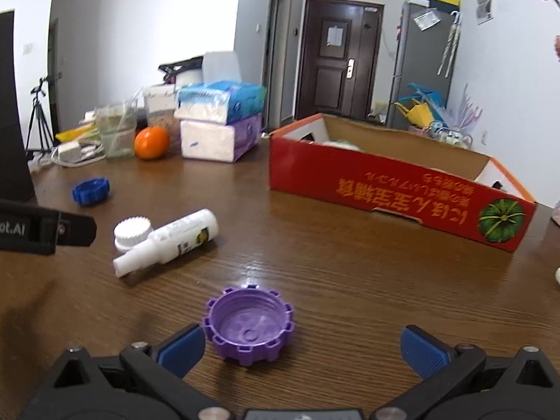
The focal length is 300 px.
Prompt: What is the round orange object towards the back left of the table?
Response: It looks like an orange or a similar citrus fruit.

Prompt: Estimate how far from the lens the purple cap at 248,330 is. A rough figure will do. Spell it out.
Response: Eighteen centimetres.

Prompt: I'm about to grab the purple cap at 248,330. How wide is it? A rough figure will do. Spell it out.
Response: Five centimetres.

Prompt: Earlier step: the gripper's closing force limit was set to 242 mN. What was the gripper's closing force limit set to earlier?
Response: The closing force limit was set to 242 mN.

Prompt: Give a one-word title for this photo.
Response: Tabletop

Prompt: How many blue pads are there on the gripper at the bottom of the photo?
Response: There are two blue pads on the gripper.

